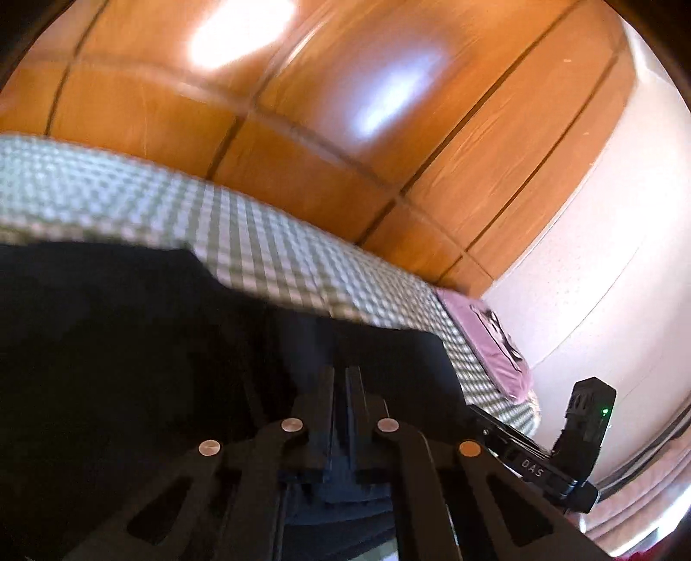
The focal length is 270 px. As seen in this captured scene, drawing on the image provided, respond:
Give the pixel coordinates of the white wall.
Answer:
[604,259]

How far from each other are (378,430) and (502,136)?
2.621 feet

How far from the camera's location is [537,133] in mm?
542

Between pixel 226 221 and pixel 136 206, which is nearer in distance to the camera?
pixel 136 206

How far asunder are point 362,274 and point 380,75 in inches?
15.73

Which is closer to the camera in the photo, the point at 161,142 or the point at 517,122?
the point at 161,142

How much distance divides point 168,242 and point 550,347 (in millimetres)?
1290

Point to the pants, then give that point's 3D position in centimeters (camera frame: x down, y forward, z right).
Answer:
[129,345], at (3.1, 12.9, -13.5)

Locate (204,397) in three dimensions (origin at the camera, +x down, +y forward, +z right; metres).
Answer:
(0.061, 0.139, -0.083)

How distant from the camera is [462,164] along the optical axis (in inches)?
22.79

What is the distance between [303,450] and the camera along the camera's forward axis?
62mm

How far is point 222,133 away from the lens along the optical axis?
1.197 feet

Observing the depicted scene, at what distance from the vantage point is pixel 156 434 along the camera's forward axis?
0.356ft

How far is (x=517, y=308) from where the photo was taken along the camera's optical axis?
1020 millimetres

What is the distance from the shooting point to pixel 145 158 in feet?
1.073

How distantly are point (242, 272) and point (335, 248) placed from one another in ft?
0.847

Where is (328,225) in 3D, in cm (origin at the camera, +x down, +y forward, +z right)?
(-16.5, 59.9, -2.9)

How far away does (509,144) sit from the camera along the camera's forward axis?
0.559 m

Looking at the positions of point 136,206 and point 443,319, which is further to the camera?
point 443,319
